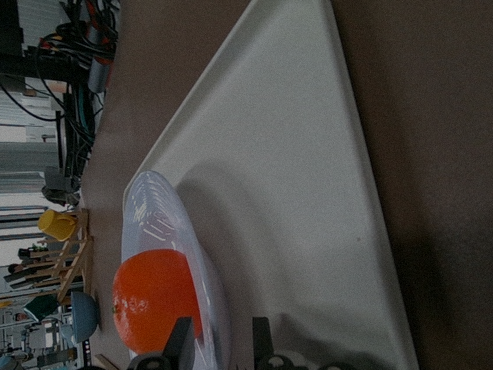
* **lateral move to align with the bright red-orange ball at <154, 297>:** Left by 4.3 cm
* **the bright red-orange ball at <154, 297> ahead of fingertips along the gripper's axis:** 4.0 cm
